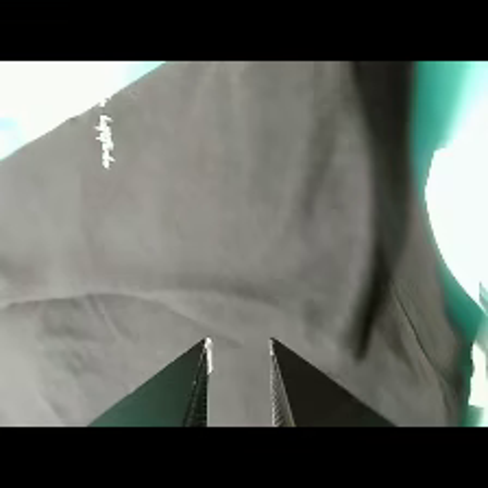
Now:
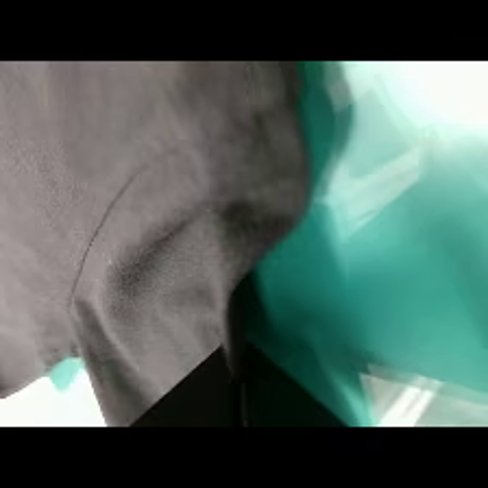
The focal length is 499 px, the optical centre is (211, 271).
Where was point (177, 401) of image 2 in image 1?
on the gripper
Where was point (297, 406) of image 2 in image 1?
on the gripper
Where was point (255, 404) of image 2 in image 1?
on the gripper
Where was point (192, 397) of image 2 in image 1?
on the gripper
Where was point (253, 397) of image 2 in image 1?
on the gripper
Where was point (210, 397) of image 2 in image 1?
on the gripper
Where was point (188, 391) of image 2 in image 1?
on the gripper
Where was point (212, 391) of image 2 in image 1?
on the gripper
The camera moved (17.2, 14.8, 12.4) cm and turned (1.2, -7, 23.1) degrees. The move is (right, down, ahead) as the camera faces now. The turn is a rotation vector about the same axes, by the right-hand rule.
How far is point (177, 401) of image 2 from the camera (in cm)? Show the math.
In image 1: it moves with the camera, so can't triangulate
Estimated depth: about 11.9 cm
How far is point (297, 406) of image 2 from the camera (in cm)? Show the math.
In image 1: it moves with the camera, so can't triangulate
Estimated depth: about 11.4 cm
